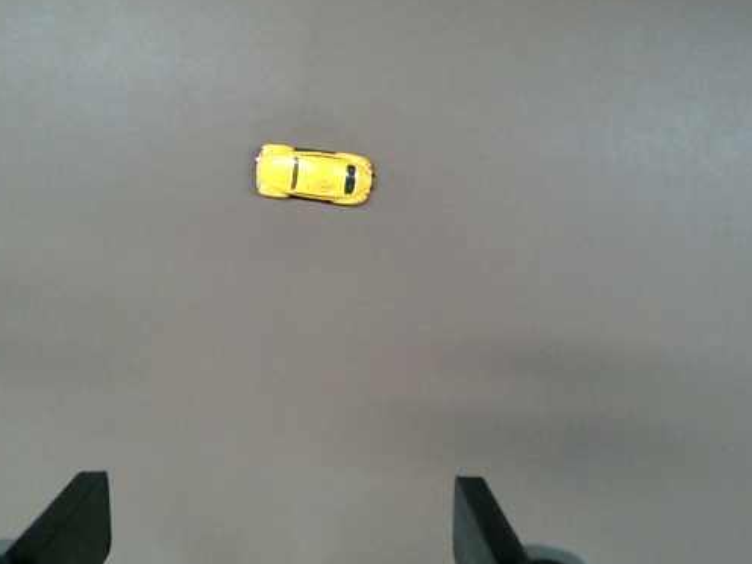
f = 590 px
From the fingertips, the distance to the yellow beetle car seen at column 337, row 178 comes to 38.6 centimetres.
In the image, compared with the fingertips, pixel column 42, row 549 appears lower.
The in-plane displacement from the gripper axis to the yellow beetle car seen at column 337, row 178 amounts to 2.5 centimetres to the right and 10.4 centimetres up.
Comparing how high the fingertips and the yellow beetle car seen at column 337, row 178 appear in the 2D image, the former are lower.
